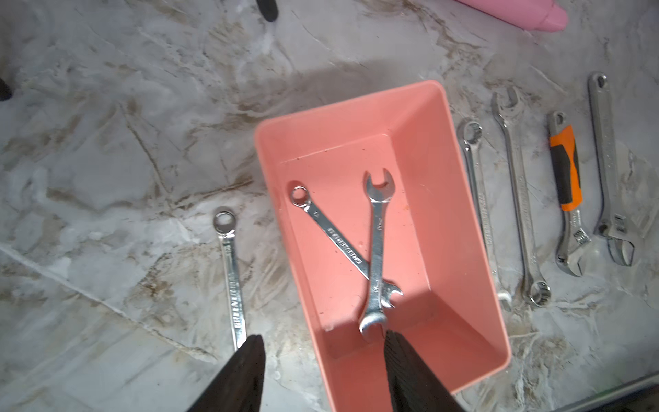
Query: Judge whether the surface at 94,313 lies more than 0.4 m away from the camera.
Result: No.
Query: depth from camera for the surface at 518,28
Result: ~0.294 m.
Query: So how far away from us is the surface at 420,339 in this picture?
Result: ~0.252 m.
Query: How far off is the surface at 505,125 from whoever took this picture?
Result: ~0.288 m.
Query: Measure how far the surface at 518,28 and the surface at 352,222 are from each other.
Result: ~0.318 m.
